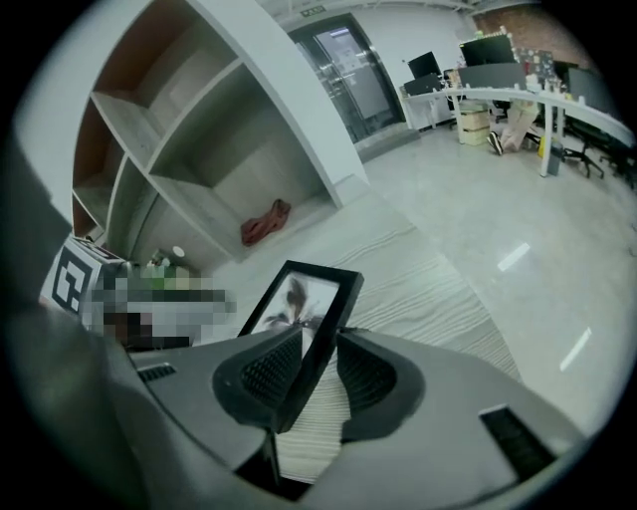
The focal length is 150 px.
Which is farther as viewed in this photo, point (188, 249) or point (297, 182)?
point (188, 249)

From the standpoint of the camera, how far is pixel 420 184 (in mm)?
1322

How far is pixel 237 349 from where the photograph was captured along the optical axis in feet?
0.193

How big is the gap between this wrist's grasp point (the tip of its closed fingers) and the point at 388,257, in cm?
9.9

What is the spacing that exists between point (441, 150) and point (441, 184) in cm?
98.1

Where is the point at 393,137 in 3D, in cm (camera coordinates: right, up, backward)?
(143.7, 218.1, -229.2)

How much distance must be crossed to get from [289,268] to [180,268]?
21.83 inches

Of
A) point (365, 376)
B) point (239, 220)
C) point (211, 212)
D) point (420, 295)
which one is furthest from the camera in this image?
point (239, 220)

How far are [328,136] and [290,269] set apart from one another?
0.297m

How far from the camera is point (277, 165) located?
31.3 cm

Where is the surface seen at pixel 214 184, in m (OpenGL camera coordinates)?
(-0.264, 0.168, -0.315)

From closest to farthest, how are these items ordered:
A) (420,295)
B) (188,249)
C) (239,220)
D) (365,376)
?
(365,376) → (420,295) → (239,220) → (188,249)

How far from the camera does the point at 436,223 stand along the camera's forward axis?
3.153 feet

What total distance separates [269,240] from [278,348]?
27.2 centimetres

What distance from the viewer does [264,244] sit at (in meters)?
0.318

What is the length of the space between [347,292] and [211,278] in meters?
0.415

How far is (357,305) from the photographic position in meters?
0.129

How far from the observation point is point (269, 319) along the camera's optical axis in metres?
0.156

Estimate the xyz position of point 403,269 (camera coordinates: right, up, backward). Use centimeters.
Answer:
(7.9, -1.7, -12.8)

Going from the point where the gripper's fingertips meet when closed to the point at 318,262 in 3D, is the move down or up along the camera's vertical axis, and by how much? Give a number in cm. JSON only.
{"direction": "up", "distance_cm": 3.9}

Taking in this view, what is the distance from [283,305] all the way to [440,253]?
0.169 meters

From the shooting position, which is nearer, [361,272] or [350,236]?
[361,272]

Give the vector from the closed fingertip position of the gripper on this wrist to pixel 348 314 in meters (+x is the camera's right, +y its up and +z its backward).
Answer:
(0.033, -0.002, -0.018)

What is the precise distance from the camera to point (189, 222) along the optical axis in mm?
238

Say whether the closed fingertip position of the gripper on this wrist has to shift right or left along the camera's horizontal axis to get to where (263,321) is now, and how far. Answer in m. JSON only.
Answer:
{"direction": "left", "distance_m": 0.057}

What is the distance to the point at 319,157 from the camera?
30.9 cm

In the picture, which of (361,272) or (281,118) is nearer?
(361,272)
